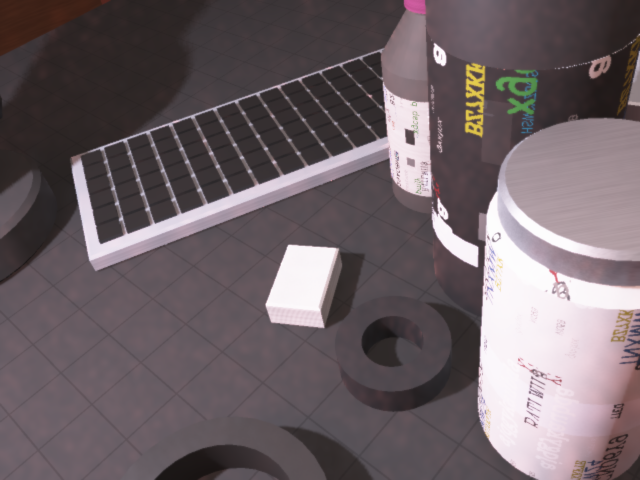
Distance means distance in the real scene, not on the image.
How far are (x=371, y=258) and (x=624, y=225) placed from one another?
218 millimetres

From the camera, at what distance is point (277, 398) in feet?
1.087

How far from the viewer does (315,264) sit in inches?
14.60

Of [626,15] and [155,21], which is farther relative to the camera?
[155,21]

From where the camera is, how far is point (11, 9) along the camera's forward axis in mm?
2359

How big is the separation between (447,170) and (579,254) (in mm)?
123

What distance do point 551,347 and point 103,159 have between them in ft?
1.272

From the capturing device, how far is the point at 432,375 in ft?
1.002

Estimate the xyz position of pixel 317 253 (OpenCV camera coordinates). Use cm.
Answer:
(-0.2, 0.8, 37.7)

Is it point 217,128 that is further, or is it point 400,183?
point 217,128

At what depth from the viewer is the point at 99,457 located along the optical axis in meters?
0.322

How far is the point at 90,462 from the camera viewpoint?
0.321m

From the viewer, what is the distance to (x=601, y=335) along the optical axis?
196 millimetres

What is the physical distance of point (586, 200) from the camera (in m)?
0.193

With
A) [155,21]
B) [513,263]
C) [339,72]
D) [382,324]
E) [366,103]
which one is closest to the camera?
[513,263]

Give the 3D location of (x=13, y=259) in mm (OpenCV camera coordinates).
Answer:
(-208, 13, 426)

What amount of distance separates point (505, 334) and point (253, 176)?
260mm

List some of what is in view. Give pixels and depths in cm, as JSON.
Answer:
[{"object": "block", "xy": [305, 286], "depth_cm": 36.0}]
